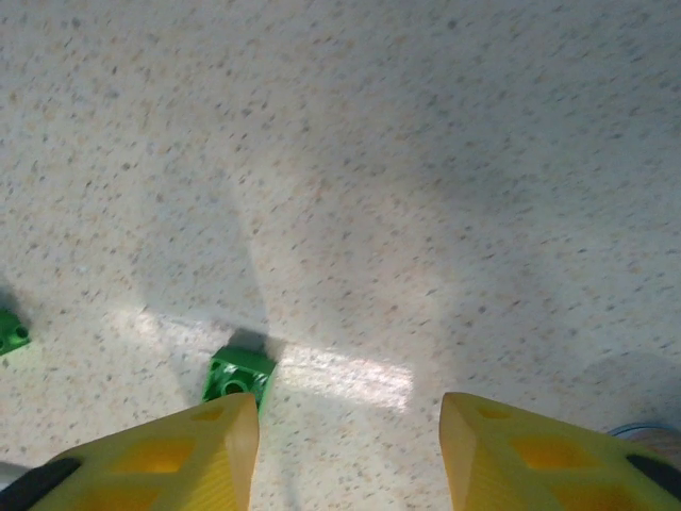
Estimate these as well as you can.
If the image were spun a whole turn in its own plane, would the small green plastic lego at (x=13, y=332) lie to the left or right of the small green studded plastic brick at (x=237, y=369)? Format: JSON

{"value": "left"}

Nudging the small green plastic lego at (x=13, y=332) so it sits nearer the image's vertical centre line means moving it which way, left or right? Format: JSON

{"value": "right"}

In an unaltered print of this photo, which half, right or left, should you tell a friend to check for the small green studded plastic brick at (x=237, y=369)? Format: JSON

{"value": "left"}

